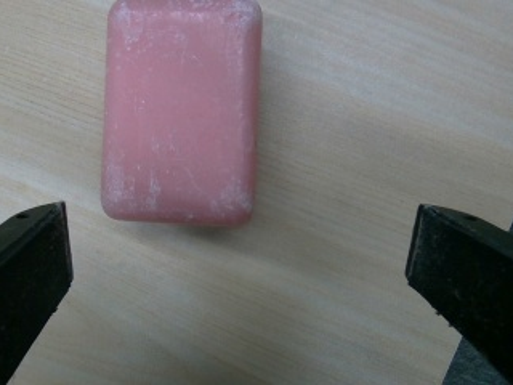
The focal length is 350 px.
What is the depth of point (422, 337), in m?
0.14
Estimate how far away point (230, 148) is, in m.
0.11
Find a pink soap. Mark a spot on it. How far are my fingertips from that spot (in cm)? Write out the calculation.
Where the fingertips would meet: at (235, 212), depth ≈ 11.2 cm
Pink soap: at (183, 44), depth ≈ 11.3 cm
Ahead = object depth − fingertip depth = 11.3 − 11.2 = 0.1 cm
Right of the fingertips ≈ -1.7 cm
Down from the fingertips ≈ -5.5 cm
Total distance = √(ahead² + right² + down²) = √(0.1² + (-1.7)² + (-5.5)²) = 5.8 cm
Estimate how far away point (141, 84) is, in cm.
11.4
